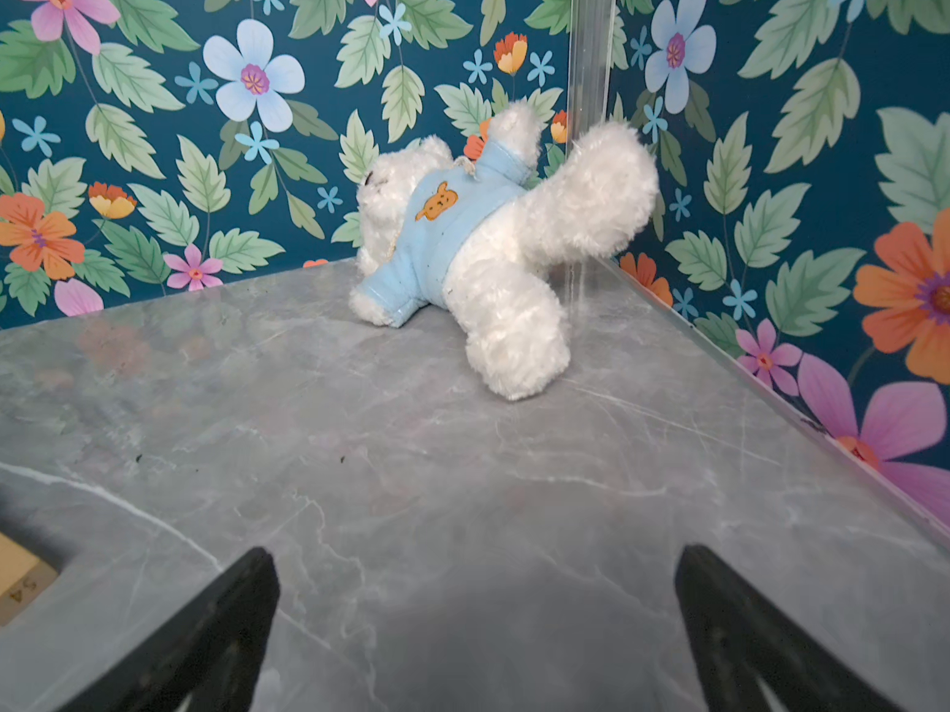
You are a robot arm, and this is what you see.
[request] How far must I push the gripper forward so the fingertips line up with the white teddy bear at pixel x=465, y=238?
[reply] 10.0 inches
